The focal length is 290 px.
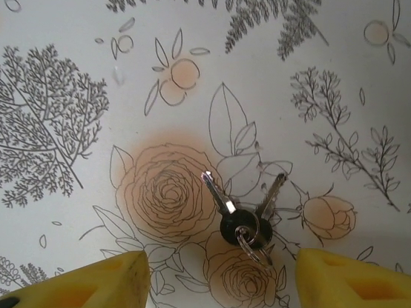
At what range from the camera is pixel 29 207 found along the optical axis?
0.115m

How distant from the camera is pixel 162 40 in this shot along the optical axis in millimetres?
103

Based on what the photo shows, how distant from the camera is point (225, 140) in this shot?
0.103m

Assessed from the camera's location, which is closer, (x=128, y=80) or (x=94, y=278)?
(x=94, y=278)

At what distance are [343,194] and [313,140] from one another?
2.2 cm

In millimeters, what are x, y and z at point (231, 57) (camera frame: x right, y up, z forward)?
(9, 34, 101)

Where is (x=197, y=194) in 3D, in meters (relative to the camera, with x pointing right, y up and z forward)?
(-0.003, -0.015, 0.106)

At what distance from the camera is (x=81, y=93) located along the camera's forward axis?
10.9cm

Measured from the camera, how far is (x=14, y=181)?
0.115 metres

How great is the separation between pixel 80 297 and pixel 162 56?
7.9 cm

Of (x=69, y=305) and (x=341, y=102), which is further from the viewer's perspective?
(x=341, y=102)

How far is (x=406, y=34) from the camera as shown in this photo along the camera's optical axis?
0.093 m

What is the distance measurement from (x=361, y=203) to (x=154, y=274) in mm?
81

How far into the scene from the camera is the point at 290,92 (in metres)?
0.099

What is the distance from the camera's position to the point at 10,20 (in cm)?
11.0

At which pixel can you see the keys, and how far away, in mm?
(235,227), 103 mm

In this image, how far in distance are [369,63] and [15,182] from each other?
0.451 ft
